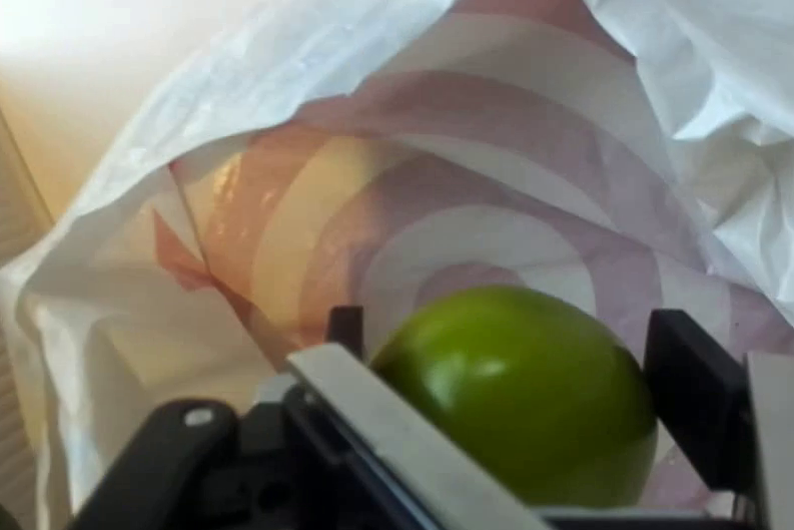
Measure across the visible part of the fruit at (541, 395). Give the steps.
True span ~ 5.4 cm
Opposite edges: (433, 301), (644, 484)
Apparent span = sqrt((644 - 433)**2 + (484 - 301)**2) = 279 px
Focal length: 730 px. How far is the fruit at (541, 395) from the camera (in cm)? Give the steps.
Distance from the camera = focal length * true span / apparent span = 730 * 5.4 / 279 = 14.1 cm
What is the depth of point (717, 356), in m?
0.14
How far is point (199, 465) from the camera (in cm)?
9.9
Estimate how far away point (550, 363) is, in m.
0.14
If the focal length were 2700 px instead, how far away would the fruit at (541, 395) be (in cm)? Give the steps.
Distance from the camera = focal length * true span / apparent span = 2700 * 5.4 / 279 = 52.3 cm
